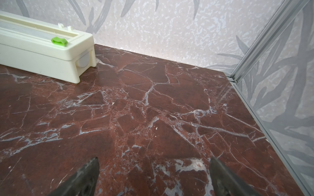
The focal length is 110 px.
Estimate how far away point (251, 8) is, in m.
0.335
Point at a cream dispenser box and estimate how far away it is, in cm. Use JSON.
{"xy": [42, 49], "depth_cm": 19.9}
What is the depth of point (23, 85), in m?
0.224
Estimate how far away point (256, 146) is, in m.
0.226
